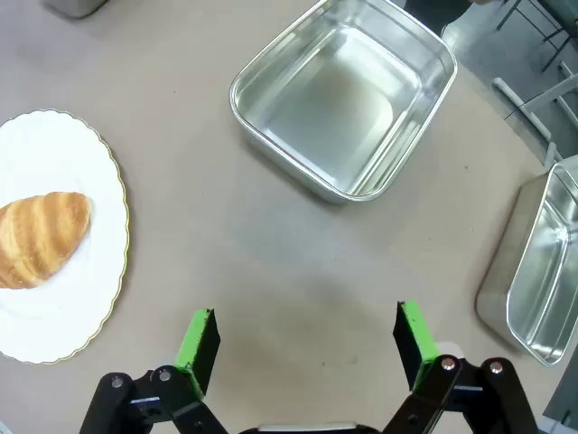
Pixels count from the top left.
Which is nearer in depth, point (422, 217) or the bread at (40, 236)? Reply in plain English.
It looks like the bread at (40, 236) is nearer.
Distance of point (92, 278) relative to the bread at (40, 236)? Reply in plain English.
The distance is about 5.3 cm.
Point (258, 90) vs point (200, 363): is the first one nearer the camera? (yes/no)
no
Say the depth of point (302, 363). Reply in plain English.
Depth: 24.4 cm.
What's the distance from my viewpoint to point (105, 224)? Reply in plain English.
22.3 cm, roughly.
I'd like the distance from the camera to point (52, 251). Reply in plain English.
It's roughly 19.7 cm from the lens.
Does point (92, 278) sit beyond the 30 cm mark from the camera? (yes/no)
no
